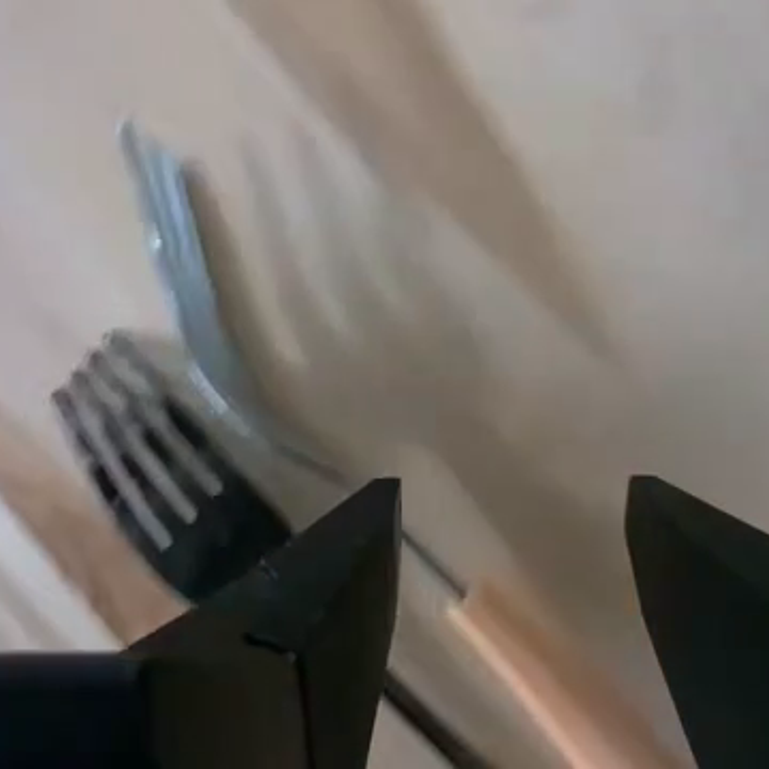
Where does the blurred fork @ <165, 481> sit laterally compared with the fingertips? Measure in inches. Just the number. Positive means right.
-2.6
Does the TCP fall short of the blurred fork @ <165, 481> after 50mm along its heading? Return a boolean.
false
